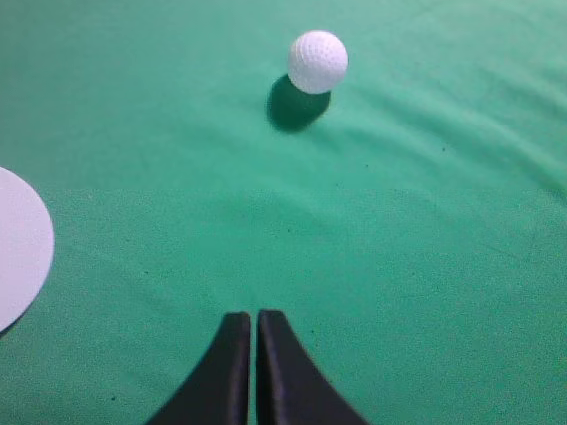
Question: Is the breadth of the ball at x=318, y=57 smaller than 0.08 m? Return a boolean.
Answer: True

